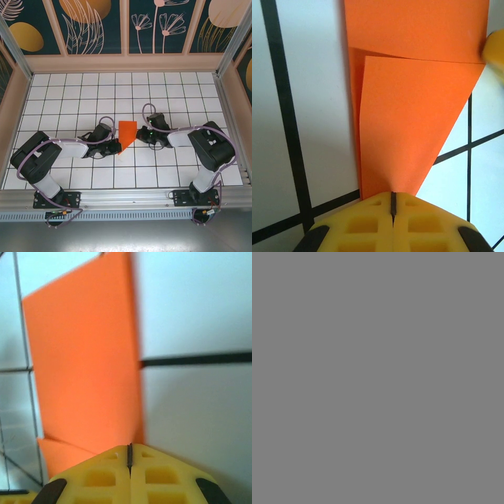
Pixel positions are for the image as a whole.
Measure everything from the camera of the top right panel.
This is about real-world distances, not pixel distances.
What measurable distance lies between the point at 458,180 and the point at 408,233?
7.7 cm

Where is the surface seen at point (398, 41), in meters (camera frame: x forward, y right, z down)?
(0.086, 0.008, -0.035)

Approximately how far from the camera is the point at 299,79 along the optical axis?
67 mm

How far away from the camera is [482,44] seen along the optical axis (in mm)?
119

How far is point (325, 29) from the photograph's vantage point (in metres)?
0.069

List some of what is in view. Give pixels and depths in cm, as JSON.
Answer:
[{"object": "table", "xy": [254, 131], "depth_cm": 6.2}]

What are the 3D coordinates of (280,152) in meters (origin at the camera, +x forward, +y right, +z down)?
(0.067, -0.031, 0.008)

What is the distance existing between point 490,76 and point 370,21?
93 millimetres

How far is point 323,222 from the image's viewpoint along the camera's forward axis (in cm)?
6.8

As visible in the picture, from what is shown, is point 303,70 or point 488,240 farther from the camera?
point 488,240

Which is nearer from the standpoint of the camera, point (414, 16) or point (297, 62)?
point (297, 62)

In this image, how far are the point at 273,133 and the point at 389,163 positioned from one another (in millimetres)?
48

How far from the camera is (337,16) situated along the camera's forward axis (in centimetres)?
7.1

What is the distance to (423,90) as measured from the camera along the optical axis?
0.097 m

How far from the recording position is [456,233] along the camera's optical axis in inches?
2.32

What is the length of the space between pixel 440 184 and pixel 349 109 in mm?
71

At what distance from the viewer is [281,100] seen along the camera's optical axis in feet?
0.213

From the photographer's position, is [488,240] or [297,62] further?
[488,240]
